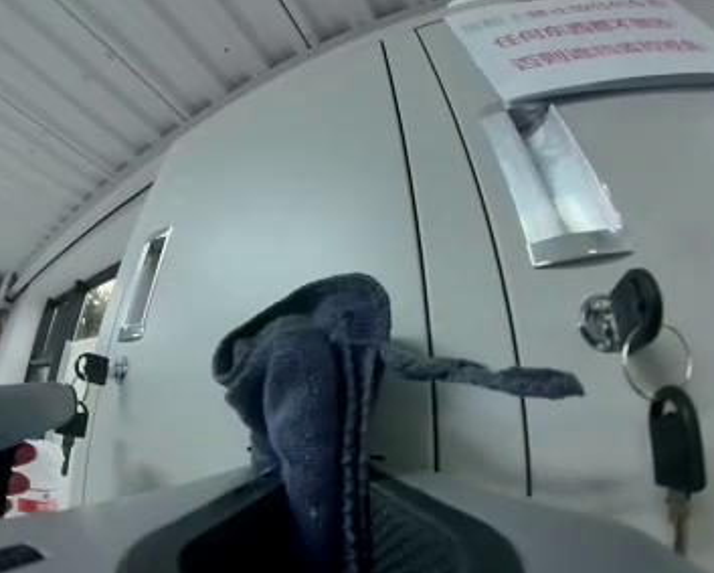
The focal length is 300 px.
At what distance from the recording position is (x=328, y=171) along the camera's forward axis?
0.185 meters

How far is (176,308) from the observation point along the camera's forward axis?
19.0 centimetres

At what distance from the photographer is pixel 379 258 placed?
0.471ft

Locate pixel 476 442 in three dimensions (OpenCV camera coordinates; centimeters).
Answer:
(4.2, 5.3, 9.6)

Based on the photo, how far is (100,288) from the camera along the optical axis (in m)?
2.033

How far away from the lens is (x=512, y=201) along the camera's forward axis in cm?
13.0

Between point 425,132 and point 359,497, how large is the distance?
0.586 ft

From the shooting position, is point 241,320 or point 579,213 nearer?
point 579,213

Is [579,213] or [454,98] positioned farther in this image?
[454,98]

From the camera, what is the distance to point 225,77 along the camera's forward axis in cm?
119.0

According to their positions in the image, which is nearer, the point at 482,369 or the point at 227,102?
the point at 482,369

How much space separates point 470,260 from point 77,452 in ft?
1.053

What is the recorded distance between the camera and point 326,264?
15.4 cm

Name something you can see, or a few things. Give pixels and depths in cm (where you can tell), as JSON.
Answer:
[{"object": "cloth", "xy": [318, 405], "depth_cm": 8.5}, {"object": "door", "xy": [280, 246], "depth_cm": 17.3}, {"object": "key", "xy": [672, 444]}]

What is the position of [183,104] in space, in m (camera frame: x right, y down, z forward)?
(-0.831, -0.916, 1.261)

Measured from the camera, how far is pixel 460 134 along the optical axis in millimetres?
157

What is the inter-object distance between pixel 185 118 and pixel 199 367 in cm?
166.8

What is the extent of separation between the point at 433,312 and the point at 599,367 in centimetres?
6.4
